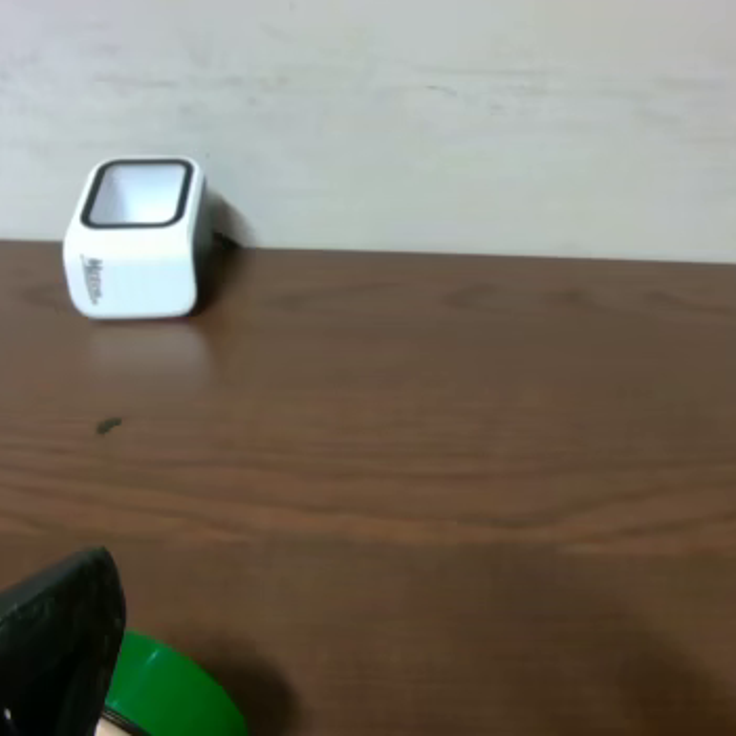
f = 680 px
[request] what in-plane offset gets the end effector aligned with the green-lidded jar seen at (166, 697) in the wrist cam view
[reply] Go 3.2 inches left and 3.8 inches down.
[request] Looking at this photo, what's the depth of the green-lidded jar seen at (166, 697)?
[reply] The camera is 7.5 inches from the green-lidded jar seen at (166, 697).
